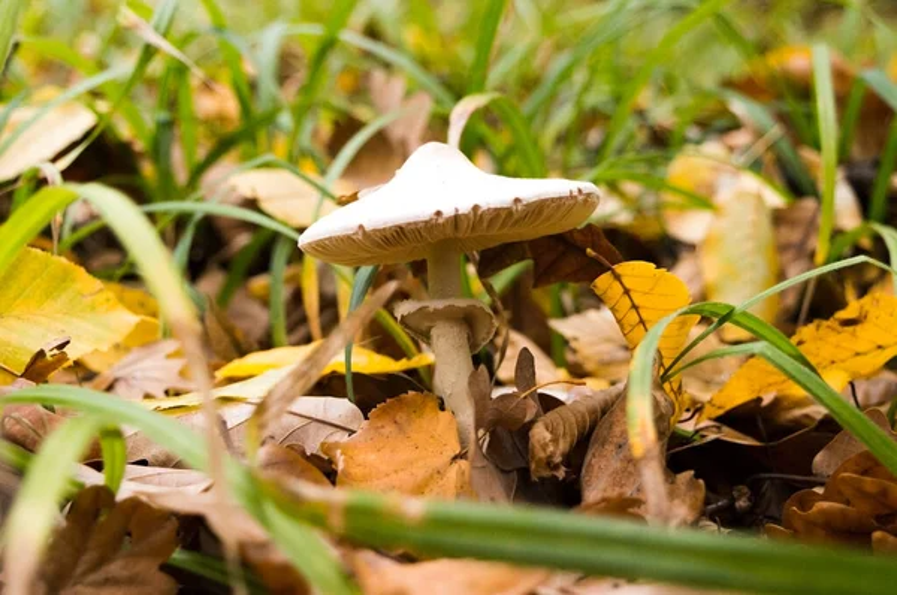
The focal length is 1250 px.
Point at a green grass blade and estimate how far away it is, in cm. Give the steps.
Position in the image: (825, 147)
Endpoints: (822, 45), (827, 257)
Size in the image = √((827 − 822)² + (257 − 45)²) = 212 px
Actual size ≈ 8.3 cm
Depth = focal length × actual size ÷ size in the image = 1250 × 8.3 ÷ 212 = 48.9 cm
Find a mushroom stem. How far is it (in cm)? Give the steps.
Position in the image: (452, 344)
Endpoints: (438, 245), (464, 447)
Size in the image = √((464 − 438)² + (447 − 245)²) = 204 px
Actual size ≈ 6.2 cm
Depth = focal length × actual size ÷ size in the image = 1250 × 6.2 ÷ 204 = 38.0 cm
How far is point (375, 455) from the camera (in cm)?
34.3
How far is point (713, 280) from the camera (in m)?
0.511
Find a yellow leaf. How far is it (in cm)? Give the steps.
Position in the image: (281, 365)
Endpoints: (144, 401), (431, 353)
Size in the image = √((431 − 144)² + (401 − 353)²) = 291 px
Actual size ≈ 9.7 cm
Depth = focal length × actual size ÷ size in the image = 1250 × 9.7 ÷ 291 = 41.7 cm
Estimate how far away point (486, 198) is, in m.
0.333
